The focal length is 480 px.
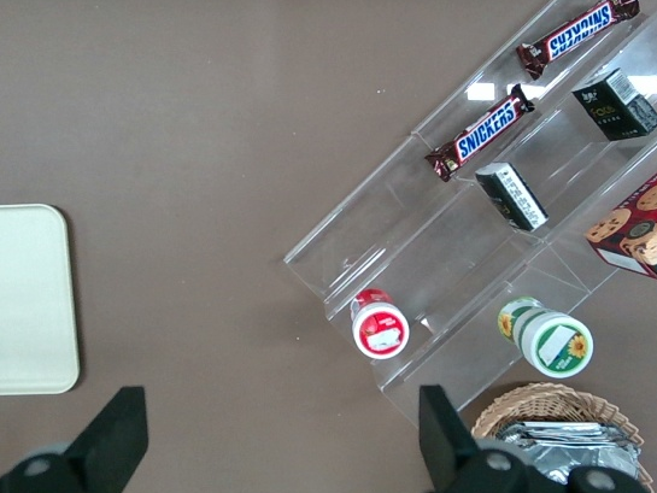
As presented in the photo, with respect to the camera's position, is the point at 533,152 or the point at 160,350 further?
the point at 160,350

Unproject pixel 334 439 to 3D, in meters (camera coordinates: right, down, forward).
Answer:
(0.008, 0.262, 0.664)

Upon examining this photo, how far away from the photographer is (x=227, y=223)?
0.618m

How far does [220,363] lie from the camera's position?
64.6 cm

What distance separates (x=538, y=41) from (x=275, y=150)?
0.334 meters

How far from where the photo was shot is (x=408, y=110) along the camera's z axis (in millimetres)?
601

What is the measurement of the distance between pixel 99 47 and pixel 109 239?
24.2 centimetres

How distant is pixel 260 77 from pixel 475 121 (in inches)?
10.46

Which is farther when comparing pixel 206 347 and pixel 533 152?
pixel 206 347

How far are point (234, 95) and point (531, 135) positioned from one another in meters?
0.371

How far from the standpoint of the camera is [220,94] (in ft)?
1.948

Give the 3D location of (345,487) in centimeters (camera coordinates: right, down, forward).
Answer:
(2.3, 33.1, 67.6)

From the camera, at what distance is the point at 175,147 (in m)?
0.603

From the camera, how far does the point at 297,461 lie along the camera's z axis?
2.196 feet

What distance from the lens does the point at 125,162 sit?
606mm

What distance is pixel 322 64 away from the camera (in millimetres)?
590

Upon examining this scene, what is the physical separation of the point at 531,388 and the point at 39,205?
676mm

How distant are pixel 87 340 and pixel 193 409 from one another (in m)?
0.170

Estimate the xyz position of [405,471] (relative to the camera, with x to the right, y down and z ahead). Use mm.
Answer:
(105, 308, 674)

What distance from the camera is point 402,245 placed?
0.615 m
